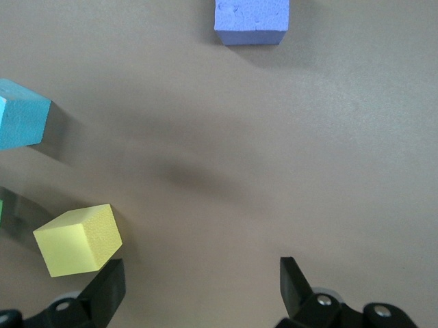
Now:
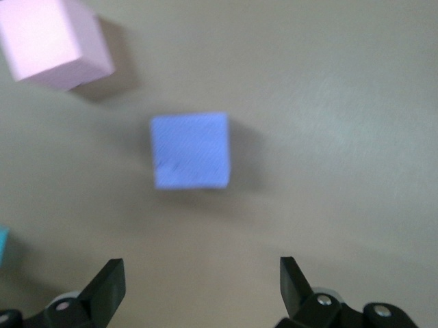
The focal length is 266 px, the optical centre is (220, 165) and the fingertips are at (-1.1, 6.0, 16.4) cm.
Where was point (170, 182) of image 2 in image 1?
[228, 27]
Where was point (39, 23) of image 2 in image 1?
out of view
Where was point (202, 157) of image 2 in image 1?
out of view
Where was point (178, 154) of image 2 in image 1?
out of view
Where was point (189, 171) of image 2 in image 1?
[248, 14]
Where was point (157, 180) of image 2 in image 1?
[215, 23]
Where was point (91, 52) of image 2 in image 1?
out of view
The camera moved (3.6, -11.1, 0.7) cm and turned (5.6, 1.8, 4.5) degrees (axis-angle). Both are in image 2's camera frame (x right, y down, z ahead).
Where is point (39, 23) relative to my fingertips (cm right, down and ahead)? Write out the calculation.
Match in image 1: out of view, so can't triangulate
Depth by eye ≈ 21.4 cm
Right of the camera ≈ -14.8 cm
Down from the camera ≈ -11.6 cm
From the fingertips = (right, down, depth) - fingertips = (-14.8, -11.6, 21.4) - (-1.1, 6.0, 16.4) = (-13.7, -17.6, 5.0) cm
Would the fingertips close on that exact spot? no
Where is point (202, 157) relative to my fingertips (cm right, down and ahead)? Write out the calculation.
Match in image 1: out of view, so can't triangulate
Depth by eye ≈ 21.7 cm
Right of the camera = (x - centre x) × depth / focal length = (202 - 220) × 21.7 / 266 = -1.5 cm
Down from the camera = (y - centre y) × depth / focal length = (157 - 165) × 21.7 / 266 = -0.7 cm
From the fingertips = (right, down, depth) - fingertips = (-1.5, -0.7, 21.7) - (-1.1, 6.0, 16.4) = (-0.4, -6.7, 5.3) cm
Would the fingertips close on that exact spot? no
